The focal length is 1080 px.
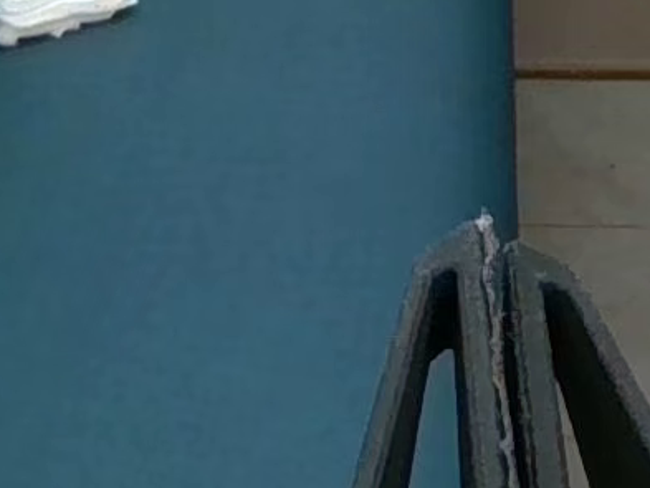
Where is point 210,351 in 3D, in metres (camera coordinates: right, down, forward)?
(-0.073, 0.071, 0.710)

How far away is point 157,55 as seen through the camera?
0.953 meters

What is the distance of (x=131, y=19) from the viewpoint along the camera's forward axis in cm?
99.4

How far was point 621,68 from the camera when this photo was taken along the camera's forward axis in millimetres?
1740

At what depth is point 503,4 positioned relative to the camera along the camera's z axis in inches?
39.31

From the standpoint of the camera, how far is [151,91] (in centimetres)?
91.5

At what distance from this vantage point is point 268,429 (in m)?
0.661

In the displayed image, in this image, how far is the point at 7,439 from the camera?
67.9 centimetres

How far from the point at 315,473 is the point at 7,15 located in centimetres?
53.1

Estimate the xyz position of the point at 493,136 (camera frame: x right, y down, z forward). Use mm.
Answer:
(134, -83, 850)

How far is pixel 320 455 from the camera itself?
64.4 centimetres

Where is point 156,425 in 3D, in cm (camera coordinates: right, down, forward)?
(-10.3, 11.3, 67.3)

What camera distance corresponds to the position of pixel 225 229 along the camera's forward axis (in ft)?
2.597
